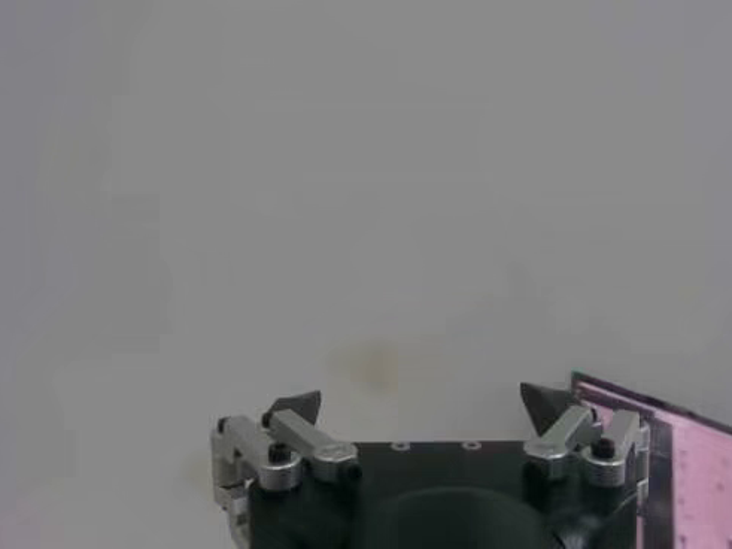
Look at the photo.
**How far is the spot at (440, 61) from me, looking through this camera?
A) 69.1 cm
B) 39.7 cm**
A

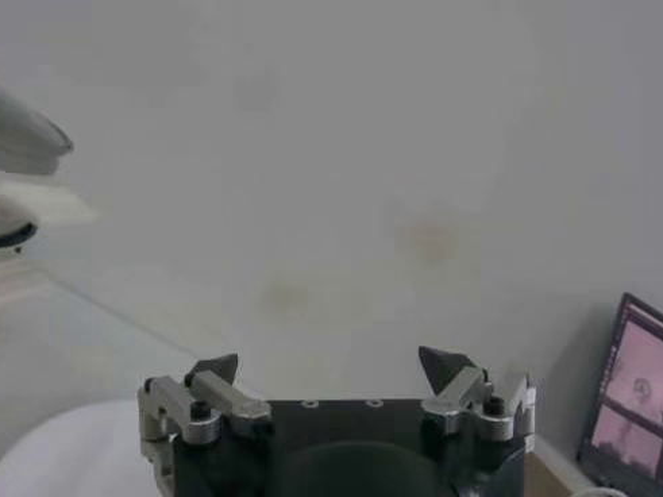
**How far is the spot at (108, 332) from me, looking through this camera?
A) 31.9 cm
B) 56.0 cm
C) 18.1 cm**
B

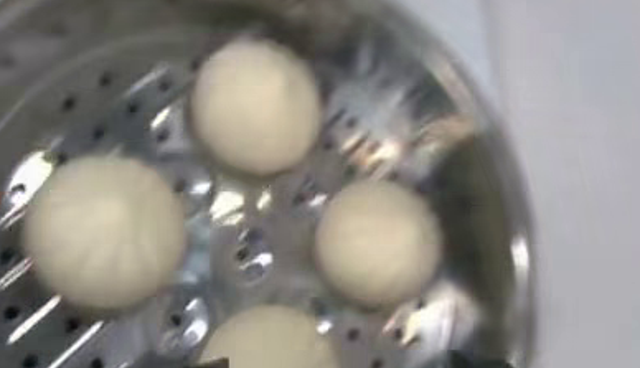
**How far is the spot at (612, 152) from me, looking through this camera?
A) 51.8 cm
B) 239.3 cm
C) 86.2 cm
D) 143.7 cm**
A

